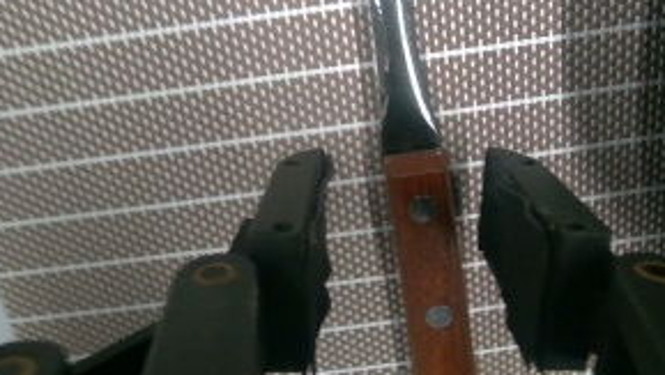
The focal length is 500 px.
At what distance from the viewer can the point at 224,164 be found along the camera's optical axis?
11.4 centimetres

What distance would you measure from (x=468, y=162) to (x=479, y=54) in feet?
0.080

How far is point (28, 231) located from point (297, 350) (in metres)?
0.083

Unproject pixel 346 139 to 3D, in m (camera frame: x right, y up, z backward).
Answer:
(0.003, 0.011, -0.111)

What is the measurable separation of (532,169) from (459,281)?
2.5 centimetres

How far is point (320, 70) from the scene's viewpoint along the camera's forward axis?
0.347 ft

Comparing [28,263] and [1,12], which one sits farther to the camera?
[28,263]

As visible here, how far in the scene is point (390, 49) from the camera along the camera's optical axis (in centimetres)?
10.3

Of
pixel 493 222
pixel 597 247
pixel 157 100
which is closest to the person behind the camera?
pixel 597 247

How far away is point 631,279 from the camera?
2.53 inches

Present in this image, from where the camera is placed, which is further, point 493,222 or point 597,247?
point 493,222

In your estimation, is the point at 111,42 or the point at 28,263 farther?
the point at 28,263

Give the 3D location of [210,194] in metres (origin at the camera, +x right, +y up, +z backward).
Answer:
(-0.028, -0.001, -0.117)

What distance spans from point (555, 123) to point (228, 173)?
0.075 meters

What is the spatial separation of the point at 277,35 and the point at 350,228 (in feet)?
0.154

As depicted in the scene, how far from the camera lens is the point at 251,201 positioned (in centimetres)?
11.7

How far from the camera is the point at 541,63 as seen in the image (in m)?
0.104

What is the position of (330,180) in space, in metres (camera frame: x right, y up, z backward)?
(0.000, 0.002, -0.112)

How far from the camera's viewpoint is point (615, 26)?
0.101 m

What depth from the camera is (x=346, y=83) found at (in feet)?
0.350

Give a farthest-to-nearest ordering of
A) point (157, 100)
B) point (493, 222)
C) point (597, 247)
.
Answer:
point (157, 100)
point (493, 222)
point (597, 247)

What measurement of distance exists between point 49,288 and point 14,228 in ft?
0.056

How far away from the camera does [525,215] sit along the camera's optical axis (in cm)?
7.6
